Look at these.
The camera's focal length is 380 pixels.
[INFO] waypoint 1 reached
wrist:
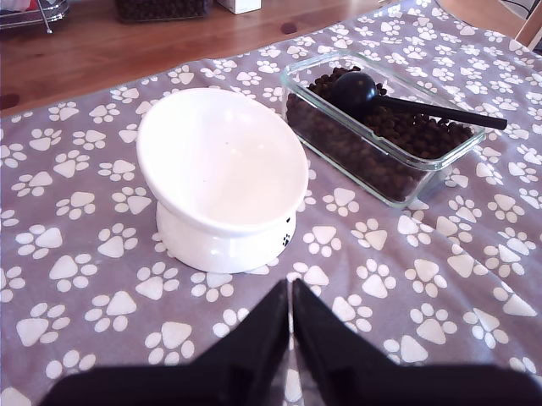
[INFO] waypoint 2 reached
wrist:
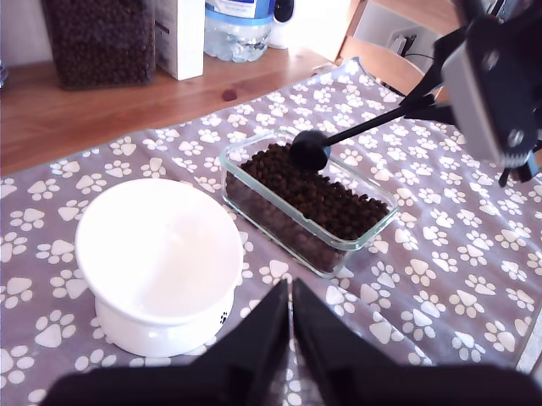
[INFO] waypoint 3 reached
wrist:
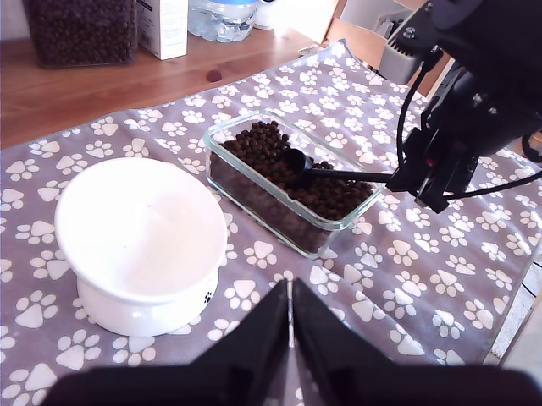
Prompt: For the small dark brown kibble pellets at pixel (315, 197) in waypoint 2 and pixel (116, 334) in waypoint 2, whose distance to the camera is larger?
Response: the small dark brown kibble pellets at pixel (315, 197) in waypoint 2

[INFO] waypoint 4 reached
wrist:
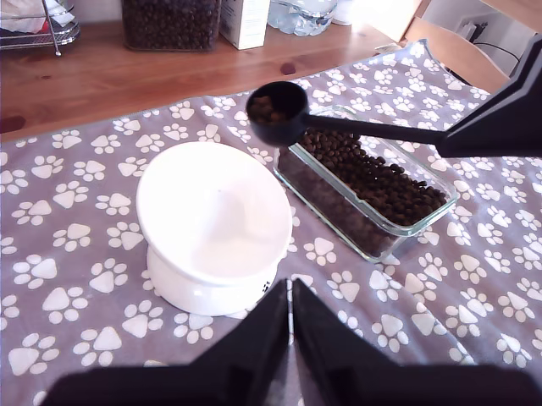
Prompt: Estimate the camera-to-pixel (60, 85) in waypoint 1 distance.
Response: roughly 0.446 m

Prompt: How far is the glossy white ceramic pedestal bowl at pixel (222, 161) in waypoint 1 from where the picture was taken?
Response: roughly 0.322 m

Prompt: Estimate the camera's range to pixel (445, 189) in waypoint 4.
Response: roughly 0.406 m

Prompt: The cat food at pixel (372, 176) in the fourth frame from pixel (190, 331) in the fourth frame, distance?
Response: roughly 0.261 m

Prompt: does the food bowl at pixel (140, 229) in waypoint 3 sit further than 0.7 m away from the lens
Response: no

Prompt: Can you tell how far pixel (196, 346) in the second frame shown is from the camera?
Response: roughly 0.324 m

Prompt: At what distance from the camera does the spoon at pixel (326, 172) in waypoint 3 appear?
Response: roughly 0.426 m

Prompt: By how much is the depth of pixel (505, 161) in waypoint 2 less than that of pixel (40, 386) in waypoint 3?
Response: 0.061 m

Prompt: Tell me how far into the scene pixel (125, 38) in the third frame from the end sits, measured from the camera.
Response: roughly 0.561 m

